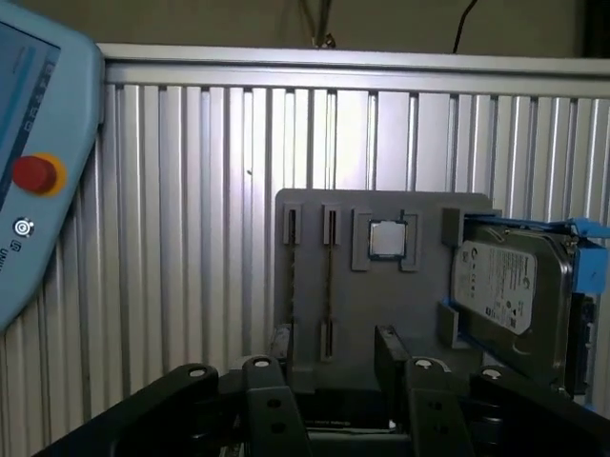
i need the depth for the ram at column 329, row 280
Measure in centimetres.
35.8

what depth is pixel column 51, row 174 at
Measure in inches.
12.3

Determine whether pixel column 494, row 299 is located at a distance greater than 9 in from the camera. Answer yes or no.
yes

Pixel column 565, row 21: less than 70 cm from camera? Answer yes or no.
no

